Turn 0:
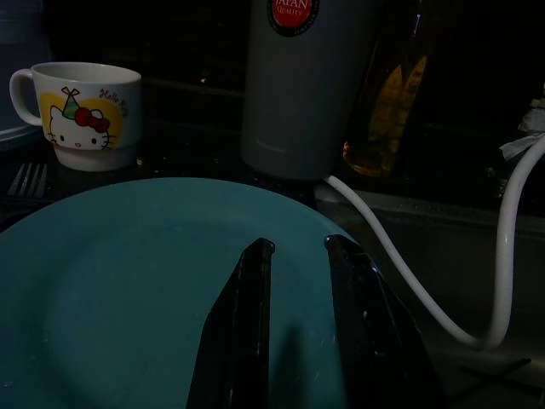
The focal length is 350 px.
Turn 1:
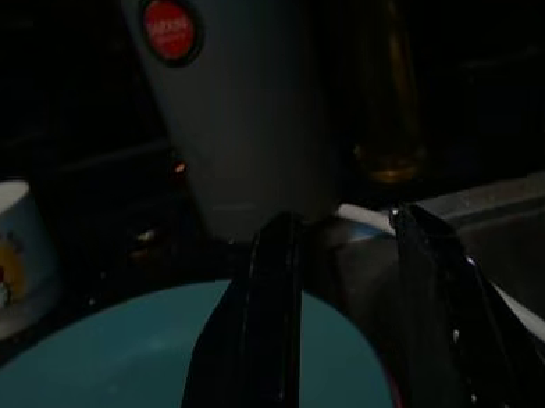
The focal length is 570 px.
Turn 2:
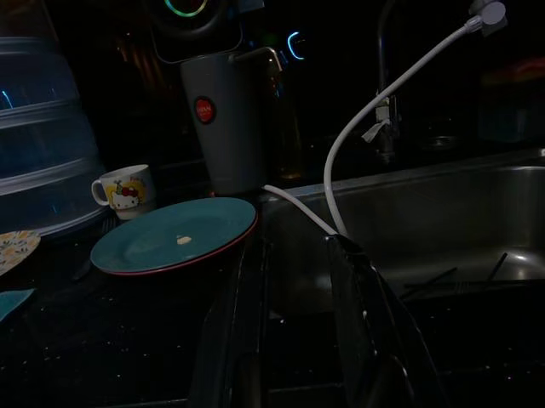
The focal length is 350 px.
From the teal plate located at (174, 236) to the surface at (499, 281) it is 22 in.
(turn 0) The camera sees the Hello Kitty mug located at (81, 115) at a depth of 11 in.
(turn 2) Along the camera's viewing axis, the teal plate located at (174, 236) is 20 in out.
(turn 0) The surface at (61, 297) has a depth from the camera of 7 in.
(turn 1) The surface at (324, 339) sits 10 in from the camera.
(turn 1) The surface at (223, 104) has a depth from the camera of 14 in.
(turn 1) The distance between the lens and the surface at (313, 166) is 16 in.
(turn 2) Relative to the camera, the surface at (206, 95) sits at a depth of 23 in.
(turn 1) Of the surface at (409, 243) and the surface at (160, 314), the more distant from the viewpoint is the surface at (160, 314).
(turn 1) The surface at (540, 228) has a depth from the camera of 16 in.
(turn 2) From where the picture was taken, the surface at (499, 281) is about 24 in away.
